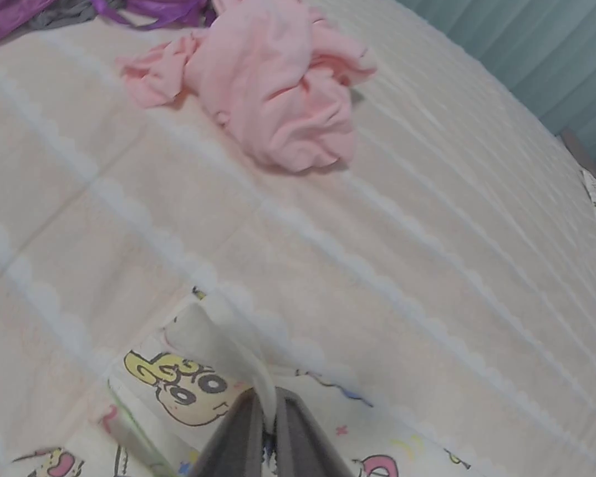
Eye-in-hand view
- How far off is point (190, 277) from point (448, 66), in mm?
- Roughly 770mm in a straight line.
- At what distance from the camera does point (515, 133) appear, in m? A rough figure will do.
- About 0.59m from the camera.
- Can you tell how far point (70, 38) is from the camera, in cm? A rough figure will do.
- 22cm.
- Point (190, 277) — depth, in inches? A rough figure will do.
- It's about 7in away.
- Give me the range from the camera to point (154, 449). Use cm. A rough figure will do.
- Looks like 11cm.
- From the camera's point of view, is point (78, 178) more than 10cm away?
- yes
